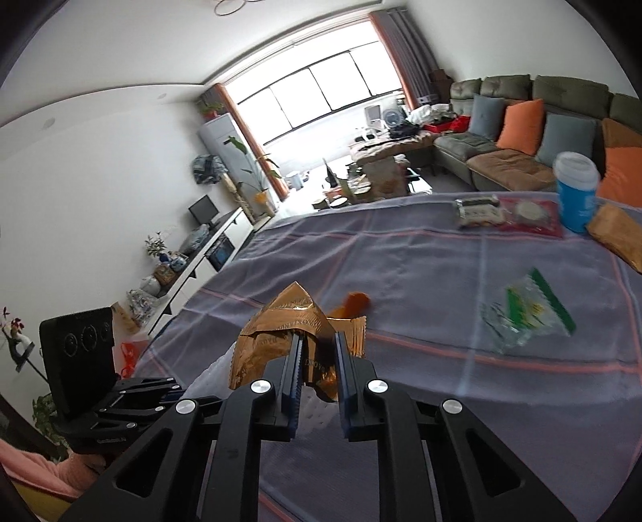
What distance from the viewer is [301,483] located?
12.4cm

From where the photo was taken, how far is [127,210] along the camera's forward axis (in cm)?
176.9

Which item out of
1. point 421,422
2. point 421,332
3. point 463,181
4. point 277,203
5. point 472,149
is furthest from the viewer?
point 277,203

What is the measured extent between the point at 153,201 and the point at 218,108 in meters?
1.926

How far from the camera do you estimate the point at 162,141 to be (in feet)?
7.488

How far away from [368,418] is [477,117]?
7.568ft

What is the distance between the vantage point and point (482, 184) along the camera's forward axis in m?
1.197

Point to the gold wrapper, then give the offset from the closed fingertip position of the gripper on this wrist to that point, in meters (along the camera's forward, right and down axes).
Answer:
(281,325), offset (-0.002, -0.020, -0.011)

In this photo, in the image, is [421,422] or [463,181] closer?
[421,422]

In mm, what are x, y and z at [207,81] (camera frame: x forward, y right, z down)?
(2529, -1629, -2890)

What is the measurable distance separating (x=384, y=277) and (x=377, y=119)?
12.883 ft

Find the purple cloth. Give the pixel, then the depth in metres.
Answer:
[441, 281], 0.212 metres

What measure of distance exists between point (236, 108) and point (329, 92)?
201.5cm

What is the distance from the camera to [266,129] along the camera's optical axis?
4.393 m

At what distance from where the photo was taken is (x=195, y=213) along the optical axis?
100.97 inches

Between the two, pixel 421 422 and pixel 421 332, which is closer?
pixel 421 422

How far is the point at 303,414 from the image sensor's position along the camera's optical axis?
17.0 cm

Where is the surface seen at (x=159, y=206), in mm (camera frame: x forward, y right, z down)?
(2147, -1674, -739)

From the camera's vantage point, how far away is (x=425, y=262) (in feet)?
0.795
